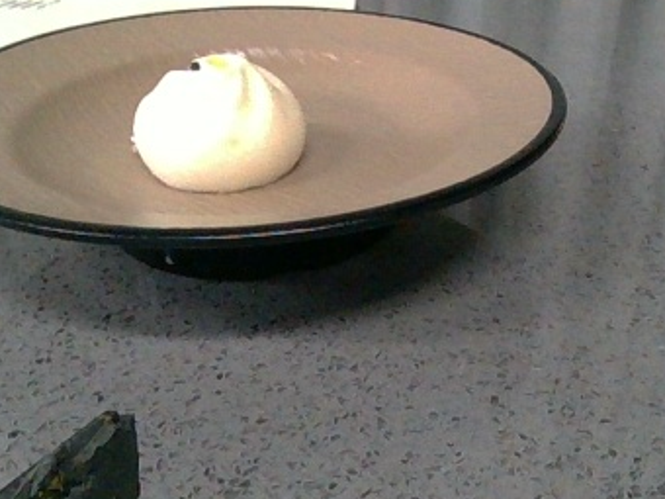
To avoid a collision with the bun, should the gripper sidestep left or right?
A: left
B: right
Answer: B: right
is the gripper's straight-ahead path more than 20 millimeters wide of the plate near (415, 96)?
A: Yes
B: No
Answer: A: Yes
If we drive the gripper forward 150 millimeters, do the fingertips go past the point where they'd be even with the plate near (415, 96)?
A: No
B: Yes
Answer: A: No
